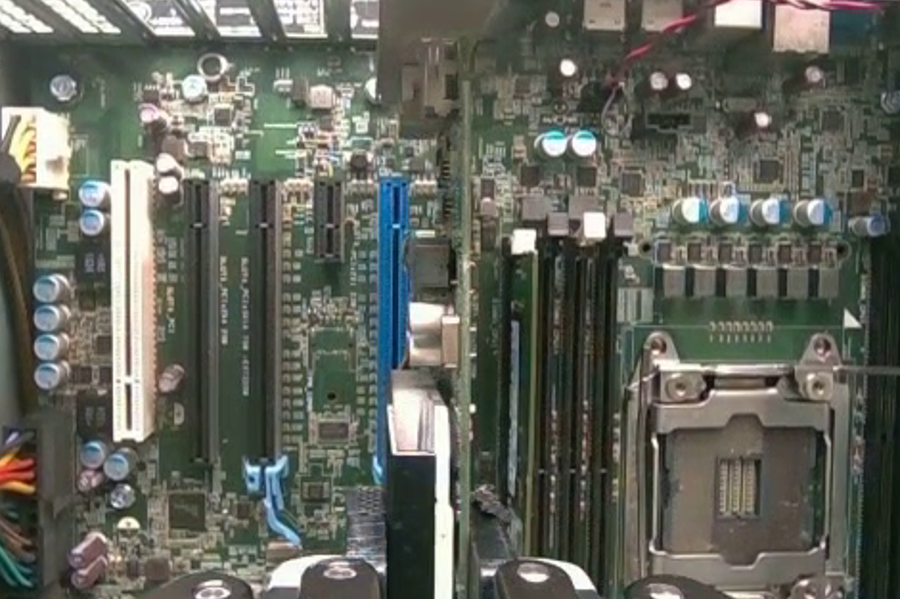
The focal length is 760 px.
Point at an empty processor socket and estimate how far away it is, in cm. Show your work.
Pixel: (738, 479)
Opposite edges: (740, 589), (748, 362)
Size in the image = sqrt((748 - 740)^2 + (589 - 362)^2) = 227 px
Actual size ≈ 7.7 cm
Distance = focal length * actual size / size in the image = 760 * 7.7 / 227 = 25.8 cm
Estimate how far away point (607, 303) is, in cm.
24.4
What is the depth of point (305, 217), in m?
0.24
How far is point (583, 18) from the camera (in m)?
0.23
